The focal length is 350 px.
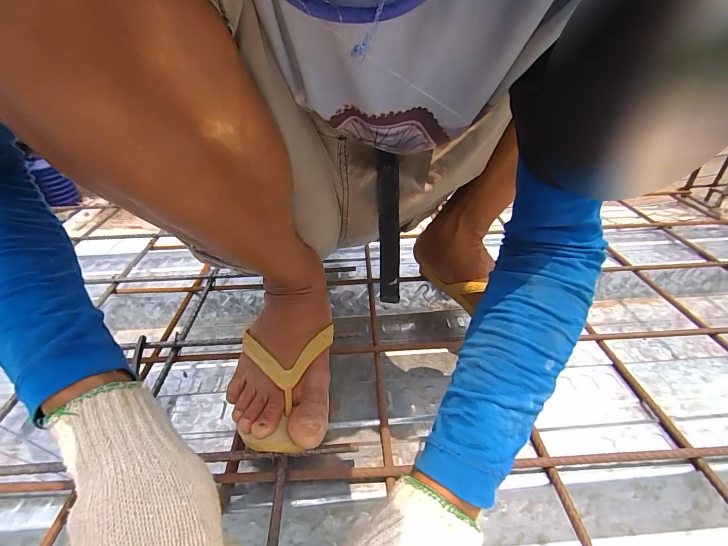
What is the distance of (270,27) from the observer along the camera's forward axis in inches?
7.89

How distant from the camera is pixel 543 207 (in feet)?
0.847

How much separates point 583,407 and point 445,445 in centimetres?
25.6

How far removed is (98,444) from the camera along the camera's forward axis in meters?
0.190

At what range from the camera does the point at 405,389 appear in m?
0.410

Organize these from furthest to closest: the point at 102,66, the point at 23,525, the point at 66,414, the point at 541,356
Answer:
the point at 23,525, the point at 541,356, the point at 66,414, the point at 102,66

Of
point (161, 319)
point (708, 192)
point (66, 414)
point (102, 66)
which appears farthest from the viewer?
point (708, 192)

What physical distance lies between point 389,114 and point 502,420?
22.1cm

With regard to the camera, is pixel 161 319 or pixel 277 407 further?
pixel 161 319

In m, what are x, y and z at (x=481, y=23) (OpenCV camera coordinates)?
(0.068, -0.144, 0.204)

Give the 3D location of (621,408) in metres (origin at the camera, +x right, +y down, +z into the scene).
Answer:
(0.280, 0.148, 0.388)

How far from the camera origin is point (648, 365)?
43.6cm

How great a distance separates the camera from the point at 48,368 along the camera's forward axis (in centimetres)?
20.0

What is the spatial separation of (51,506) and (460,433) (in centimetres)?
36.3

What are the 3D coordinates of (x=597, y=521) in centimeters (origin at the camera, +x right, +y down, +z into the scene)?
(21.4, 22.8, 32.8)

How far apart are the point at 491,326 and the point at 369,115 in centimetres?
17.8

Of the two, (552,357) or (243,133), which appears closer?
(243,133)

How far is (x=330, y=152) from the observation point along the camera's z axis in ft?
1.172

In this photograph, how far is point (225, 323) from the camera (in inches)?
22.43

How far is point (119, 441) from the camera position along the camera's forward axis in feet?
0.632

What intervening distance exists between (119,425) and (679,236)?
917mm

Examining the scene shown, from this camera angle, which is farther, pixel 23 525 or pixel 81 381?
pixel 23 525

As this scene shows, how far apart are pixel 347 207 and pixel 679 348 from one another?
1.736 feet
